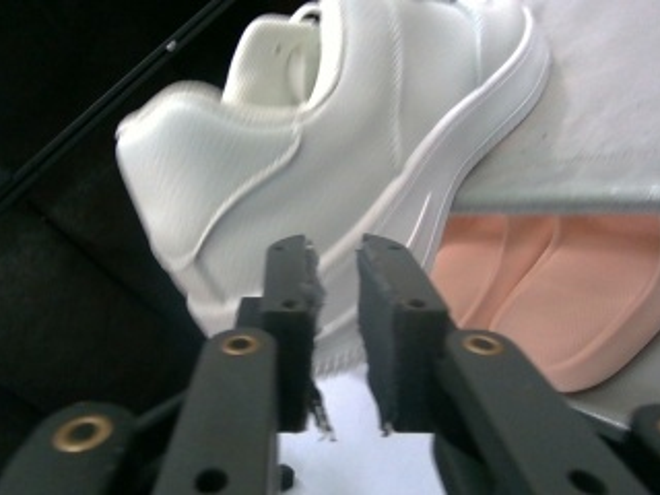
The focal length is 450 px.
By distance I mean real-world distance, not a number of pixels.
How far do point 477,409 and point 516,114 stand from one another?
0.575ft

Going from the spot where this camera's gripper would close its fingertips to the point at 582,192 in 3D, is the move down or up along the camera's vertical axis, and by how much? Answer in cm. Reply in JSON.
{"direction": "up", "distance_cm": 2.5}

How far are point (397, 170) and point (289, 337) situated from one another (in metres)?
0.096

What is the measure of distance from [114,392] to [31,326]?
0.914 ft

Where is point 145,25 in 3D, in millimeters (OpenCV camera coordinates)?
(-452, -543, 1060)

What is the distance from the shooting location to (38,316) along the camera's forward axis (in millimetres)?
1045

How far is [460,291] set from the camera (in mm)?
387

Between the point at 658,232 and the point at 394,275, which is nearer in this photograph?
the point at 394,275

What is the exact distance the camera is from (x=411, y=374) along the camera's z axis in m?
0.083

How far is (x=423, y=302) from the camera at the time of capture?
3.26 inches

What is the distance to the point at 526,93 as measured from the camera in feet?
0.672

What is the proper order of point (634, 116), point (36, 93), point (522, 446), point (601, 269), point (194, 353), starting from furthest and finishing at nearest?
1. point (194, 353)
2. point (36, 93)
3. point (601, 269)
4. point (634, 116)
5. point (522, 446)

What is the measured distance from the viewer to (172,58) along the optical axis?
108.3 centimetres

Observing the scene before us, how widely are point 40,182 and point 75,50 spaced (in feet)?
1.044

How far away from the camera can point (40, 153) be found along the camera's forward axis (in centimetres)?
95.3

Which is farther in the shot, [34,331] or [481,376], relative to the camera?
[34,331]

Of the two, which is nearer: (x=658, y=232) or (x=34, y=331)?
(x=658, y=232)

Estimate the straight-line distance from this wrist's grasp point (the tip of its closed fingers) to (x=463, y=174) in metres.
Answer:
0.105

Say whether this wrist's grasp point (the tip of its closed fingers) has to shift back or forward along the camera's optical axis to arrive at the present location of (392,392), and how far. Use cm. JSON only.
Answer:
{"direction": "back", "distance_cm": 2.8}

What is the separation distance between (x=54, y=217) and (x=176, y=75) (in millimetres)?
465

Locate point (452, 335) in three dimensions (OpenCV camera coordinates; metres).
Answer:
(0.021, 0.015, 0.080)

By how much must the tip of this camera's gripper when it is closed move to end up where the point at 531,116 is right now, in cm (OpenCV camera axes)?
(9.1, -6.6, 9.8)

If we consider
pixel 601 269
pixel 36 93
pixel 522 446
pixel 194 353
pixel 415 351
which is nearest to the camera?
pixel 522 446

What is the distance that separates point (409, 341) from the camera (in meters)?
0.081

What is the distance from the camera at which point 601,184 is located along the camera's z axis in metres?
0.158

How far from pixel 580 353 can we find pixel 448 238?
0.592ft

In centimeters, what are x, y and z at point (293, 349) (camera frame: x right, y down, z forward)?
(-0.7, 1.9, 8.4)
